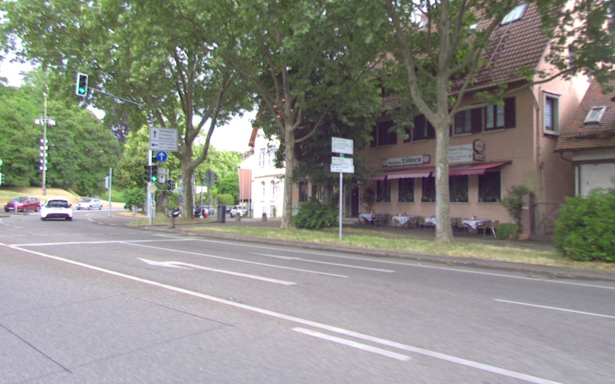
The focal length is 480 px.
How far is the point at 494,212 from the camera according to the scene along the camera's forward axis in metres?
21.0

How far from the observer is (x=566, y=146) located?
725 inches

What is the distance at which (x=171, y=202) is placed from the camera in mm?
69296

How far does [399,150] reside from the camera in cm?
2607

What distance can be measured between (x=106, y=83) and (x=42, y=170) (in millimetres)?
58243

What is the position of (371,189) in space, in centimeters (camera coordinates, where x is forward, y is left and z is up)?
(2783, -378, 16)

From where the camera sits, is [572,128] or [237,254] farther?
[572,128]

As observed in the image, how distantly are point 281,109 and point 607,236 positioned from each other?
16342 mm

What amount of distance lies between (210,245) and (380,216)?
11.5 m

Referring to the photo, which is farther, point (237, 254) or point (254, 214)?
point (254, 214)

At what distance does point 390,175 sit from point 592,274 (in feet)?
46.8

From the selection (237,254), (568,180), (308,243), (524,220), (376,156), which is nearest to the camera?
(237,254)

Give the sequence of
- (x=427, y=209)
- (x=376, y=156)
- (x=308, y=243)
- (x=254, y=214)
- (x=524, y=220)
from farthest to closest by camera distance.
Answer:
(x=254, y=214), (x=376, y=156), (x=427, y=209), (x=524, y=220), (x=308, y=243)

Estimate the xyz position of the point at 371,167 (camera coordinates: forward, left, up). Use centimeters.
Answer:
(2788, -380, 140)

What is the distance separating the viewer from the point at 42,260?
35.9 ft

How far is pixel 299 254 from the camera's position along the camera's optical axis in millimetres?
13736

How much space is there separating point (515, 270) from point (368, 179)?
1420cm

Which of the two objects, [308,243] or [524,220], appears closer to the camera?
[308,243]

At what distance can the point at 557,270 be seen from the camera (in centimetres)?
1043

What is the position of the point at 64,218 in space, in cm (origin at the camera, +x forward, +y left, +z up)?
(3190, 1566, -164)

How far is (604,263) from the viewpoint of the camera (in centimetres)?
1093

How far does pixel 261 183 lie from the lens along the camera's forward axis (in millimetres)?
53417

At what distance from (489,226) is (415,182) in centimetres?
585
